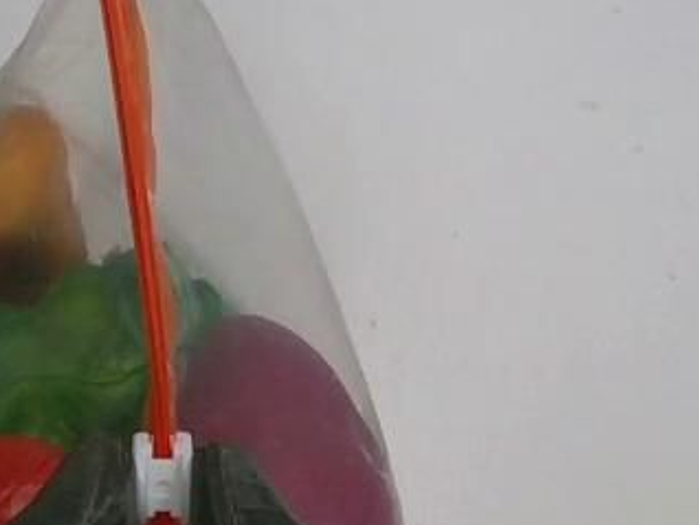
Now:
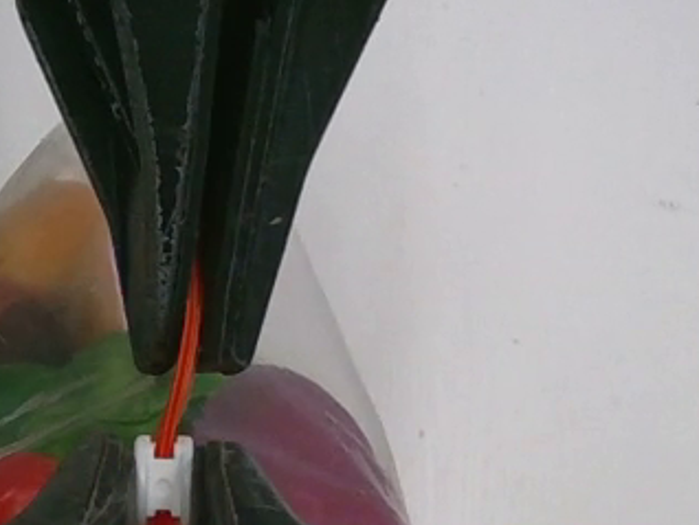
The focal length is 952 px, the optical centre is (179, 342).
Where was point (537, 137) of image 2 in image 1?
[465, 46]
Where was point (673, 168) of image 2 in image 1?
[592, 70]
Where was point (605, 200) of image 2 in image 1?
[531, 103]
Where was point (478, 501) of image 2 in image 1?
[428, 382]
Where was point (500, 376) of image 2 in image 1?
[442, 268]
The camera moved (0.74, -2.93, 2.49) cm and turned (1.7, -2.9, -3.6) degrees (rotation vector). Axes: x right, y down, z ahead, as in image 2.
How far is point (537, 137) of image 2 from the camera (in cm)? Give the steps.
Same point in image 1: (465, 46)
Lens distortion: small
Without the rotation = (465, 46) rotated by (-1.7, 2.9, 3.6) degrees = (533, 92)
Shift in y = 92 - 137 = -45 px
Pixels from centre = 92 - 342 = -250 px
Depth = (focal length × move down - pixels from centre × move ahead) / shift = (952 × (-2.93) - (-250) × 2.49) / (-45) = (-2789.36 - (-622.5)) / (-45) = -2166.86 / (-45) = 48.2 cm
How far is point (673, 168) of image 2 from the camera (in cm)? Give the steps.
Same point in image 1: (592, 70)
Lens distortion: small
Without the rotation = (592, 70) rotated by (-1.7, 2.9, 3.6) degrees = (663, 122)
Shift in y = 122 - 168 = -46 px
Pixels from centre = 122 - 342 = -220 px
Depth = (focal length × move down - pixels from centre × move ahead) / shift = (952 × (-2.93) - (-220) × 2.49) / (-46) = (-2789.36 - (-547.8)) / (-46) = -2241.56 / (-46) = 48.7 cm
